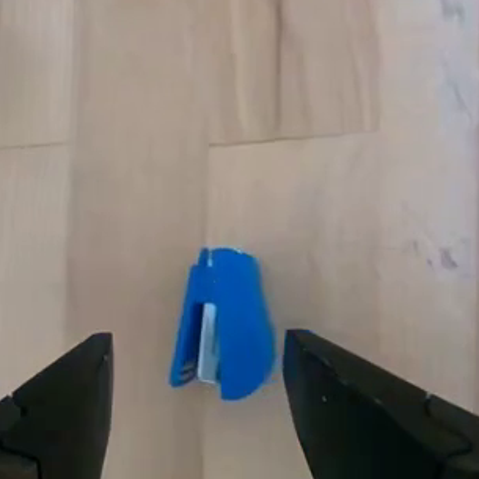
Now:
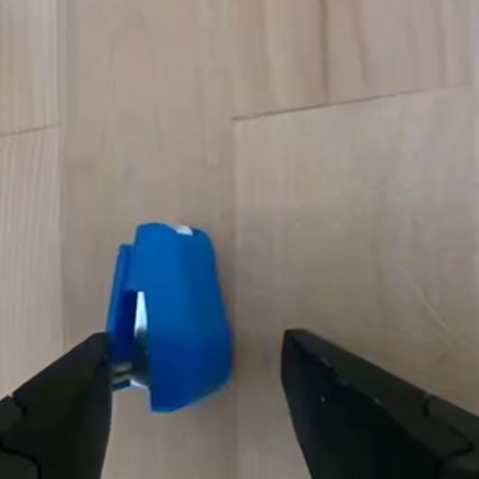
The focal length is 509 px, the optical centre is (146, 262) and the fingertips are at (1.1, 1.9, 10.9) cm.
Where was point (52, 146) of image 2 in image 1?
[63, 160]
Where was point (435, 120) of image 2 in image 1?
[355, 155]
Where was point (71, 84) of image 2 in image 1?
[81, 112]
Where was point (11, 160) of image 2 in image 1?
[27, 170]
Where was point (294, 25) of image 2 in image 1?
[255, 81]
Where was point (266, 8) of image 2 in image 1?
[235, 68]
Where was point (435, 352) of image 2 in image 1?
[350, 325]
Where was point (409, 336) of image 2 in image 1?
[333, 314]
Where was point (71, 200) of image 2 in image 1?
[77, 203]
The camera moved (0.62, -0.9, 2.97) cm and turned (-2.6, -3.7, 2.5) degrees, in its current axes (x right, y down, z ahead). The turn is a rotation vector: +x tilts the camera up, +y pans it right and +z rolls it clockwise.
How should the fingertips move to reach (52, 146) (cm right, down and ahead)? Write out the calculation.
Match in image 1: (63, 160)
Lens distortion: small
Without the rotation = (63, 160) rotated by (2.6, 3.7, -2.5) degrees = (91, 140)
Parallax in x = 91 − 52 = 39 px
Pixels from centre = 91 − 146 = -55 px
Depth = (focal length × move right − pixels from centre × move ahead) / parallax = (509 × 0.62 − (-55) × 2.97) / 39 = (315.58 − (-163.35)) / 39 = 478.93 / 39 = 12.3 cm
Right of the camera = (x − centre x) × depth / focal length = (52 − 146) × 12.3 / 509 = -2.3 cm
Down from the camera = (y − centre y) × depth / focal length = (146 − 262) × 12.3 / 509 = -2.8 cm
Offset = (right, down, depth) − fingertips = (-2.3, -2.8, 12.3) − (1.1, 1.9, 10.9) = (-3.4, -4.7, 1.4) cm
Between the fingers? no
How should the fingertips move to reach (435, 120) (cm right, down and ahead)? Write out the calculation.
Match in image 1: (355, 155)
Lens distortion: small
Without the rotation = (355, 155) rotated by (2.6, 3.7, -2.5) degrees = (391, 117)
Parallax in x = 391 − 435 = -44 px
Pixels from centre = 391 − 146 = 245 px
Depth = (focal length × move right − pixels from centre × move ahead) / parallax = (509 × 0.62 − 245 × 2.97) / (-44) = (315.58 − 727.65) / (-44) = -412.07 / (-44) = 9.4 cm
Right of the camera = (x − centre x) × depth / focal length = (435 − 146) × 9.4 / 509 = 5.3 cm
Down from the camera = (y − centre y) × depth / focal length = (120 − 262) × 9.4 / 509 = -2.6 cm
Offset = (right, down, depth) − fingertips = (5.3, -2.6, 9.4) − (1.1, 1.9, 10.9) = (4.2, -4.5, -1.5) cm
Between the fingers? no
